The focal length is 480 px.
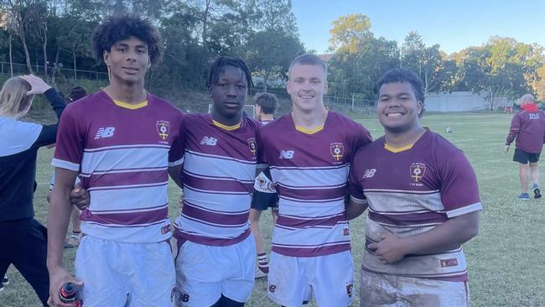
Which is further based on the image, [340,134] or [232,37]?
[232,37]

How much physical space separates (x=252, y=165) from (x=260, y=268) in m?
2.95

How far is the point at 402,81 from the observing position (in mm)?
3170

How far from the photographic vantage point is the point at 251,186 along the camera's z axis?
3496mm

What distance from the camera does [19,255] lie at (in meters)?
3.87

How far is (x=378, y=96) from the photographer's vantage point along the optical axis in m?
3.23

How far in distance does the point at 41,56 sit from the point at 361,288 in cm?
4294

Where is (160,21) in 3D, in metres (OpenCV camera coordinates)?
(-10.87, -12.82, 46.53)

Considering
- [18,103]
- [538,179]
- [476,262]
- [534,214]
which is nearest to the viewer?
[18,103]

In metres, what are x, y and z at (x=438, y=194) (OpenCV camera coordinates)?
(1.00, 0.25, 2.89)

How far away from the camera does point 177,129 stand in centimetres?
312

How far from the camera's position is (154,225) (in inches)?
115

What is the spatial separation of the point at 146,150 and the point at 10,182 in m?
1.83

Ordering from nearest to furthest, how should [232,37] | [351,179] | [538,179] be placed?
[351,179], [538,179], [232,37]

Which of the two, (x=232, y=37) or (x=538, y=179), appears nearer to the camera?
(x=538, y=179)

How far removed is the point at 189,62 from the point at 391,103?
153 ft

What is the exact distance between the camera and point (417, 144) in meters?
3.02

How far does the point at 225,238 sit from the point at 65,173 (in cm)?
113

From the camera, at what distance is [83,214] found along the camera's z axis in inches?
115

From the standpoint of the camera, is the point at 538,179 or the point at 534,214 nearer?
the point at 534,214

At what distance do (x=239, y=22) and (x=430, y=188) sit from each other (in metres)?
54.3

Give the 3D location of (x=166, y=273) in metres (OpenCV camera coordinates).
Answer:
(-0.65, 0.73, 2.92)

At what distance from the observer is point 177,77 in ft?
153
